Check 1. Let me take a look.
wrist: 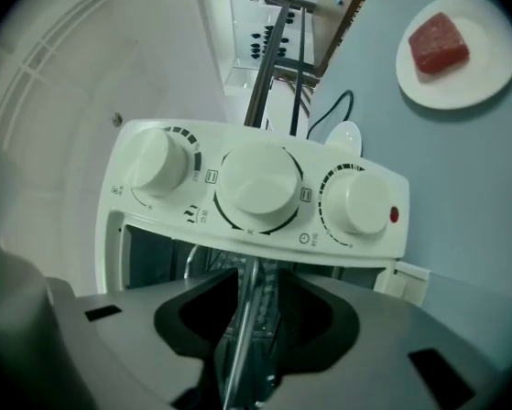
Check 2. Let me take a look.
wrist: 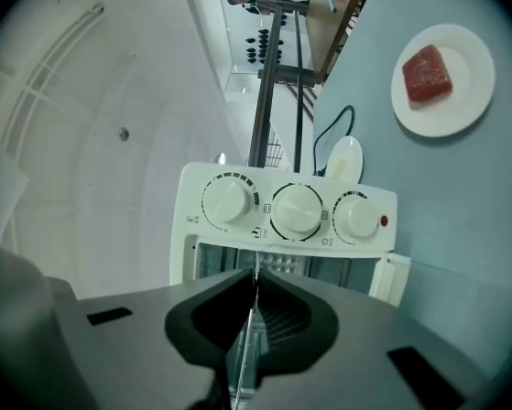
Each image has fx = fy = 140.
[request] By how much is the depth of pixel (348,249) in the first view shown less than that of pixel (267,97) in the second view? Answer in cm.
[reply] 55.2 centimetres.
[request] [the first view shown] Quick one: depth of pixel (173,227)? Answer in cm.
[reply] 8.6 centimetres.
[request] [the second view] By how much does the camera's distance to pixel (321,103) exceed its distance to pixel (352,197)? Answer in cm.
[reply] 30.4 centimetres.
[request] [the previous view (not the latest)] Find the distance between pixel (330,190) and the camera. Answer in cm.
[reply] 7.5 centimetres.
